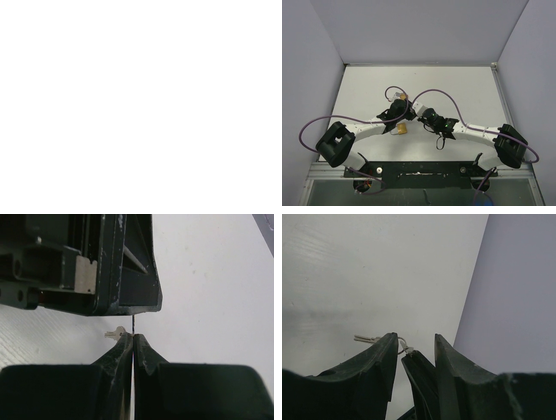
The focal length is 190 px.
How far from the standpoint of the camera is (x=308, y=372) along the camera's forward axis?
20.7cm

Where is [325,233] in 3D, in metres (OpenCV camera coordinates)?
(-0.090, -0.080, 0.182)

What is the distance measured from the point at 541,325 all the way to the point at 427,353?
15.24 inches

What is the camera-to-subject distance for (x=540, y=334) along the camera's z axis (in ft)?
1.950

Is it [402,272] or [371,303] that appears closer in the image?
[371,303]

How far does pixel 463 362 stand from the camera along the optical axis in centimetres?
8.8

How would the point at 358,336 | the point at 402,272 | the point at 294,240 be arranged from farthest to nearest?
the point at 402,272 → the point at 358,336 → the point at 294,240

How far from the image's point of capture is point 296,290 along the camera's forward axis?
6.87 inches

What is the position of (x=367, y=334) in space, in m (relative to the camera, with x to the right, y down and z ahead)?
(-0.074, 0.025, 0.273)

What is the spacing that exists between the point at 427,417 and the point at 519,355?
0.555 metres

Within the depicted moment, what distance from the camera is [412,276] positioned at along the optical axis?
33.1 cm

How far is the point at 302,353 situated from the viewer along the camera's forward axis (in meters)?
0.196

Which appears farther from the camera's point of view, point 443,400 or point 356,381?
point 443,400

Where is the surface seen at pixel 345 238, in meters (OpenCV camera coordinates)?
(-0.078, -0.083, 0.202)

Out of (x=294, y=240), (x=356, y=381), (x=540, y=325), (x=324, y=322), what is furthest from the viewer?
(x=540, y=325)

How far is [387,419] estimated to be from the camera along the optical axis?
1.309 ft

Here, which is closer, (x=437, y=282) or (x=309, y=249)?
(x=309, y=249)

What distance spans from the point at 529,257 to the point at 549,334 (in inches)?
10.04

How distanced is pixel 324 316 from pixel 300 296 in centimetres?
3.4

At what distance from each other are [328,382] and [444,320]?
0.495 m

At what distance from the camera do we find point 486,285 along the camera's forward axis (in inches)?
26.91

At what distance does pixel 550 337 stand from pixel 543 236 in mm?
323

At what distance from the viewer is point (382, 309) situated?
0.288 metres
